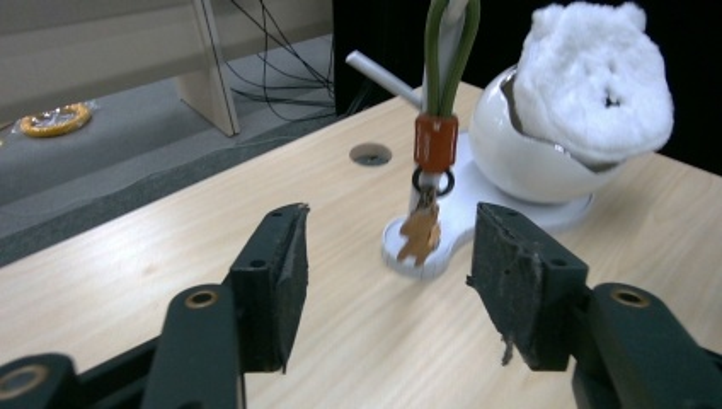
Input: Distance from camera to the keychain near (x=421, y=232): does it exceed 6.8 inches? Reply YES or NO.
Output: YES
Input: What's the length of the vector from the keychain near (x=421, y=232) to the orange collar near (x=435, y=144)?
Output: About 2.8 inches, straight-line.
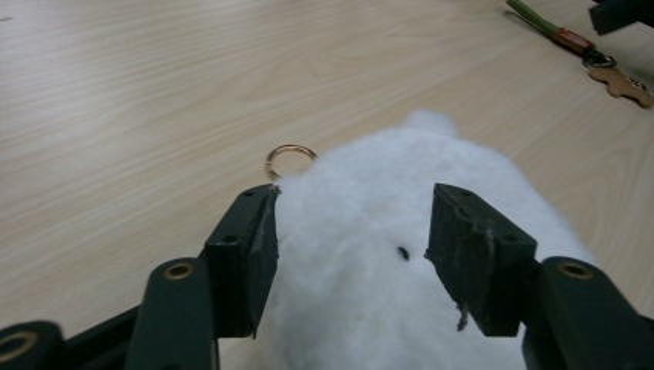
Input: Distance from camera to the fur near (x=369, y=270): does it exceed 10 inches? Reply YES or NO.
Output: NO
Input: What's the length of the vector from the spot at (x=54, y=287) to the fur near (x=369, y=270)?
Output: About 4.8 inches, straight-line.
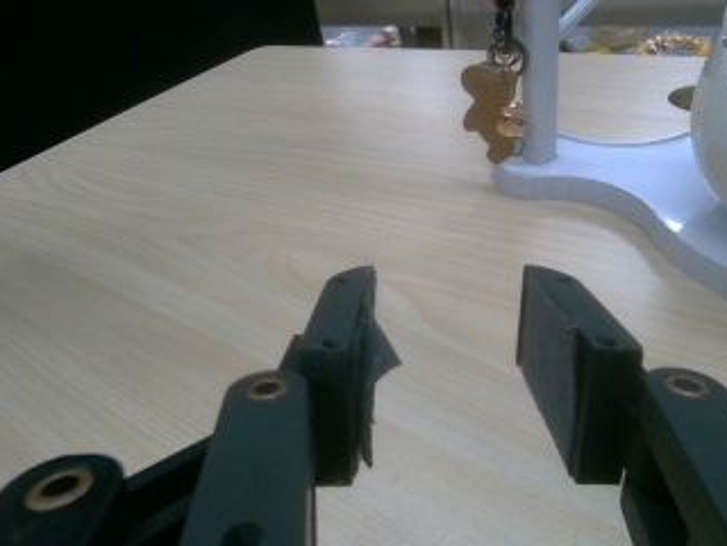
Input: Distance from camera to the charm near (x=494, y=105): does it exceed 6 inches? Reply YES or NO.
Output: YES
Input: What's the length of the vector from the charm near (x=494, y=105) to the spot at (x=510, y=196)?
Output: About 2.1 inches, straight-line.
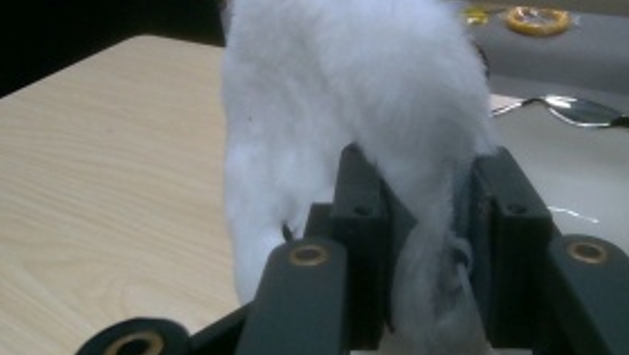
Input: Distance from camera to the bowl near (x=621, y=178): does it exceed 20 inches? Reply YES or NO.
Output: NO
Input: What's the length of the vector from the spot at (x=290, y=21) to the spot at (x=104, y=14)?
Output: About 50.0 inches, straight-line.
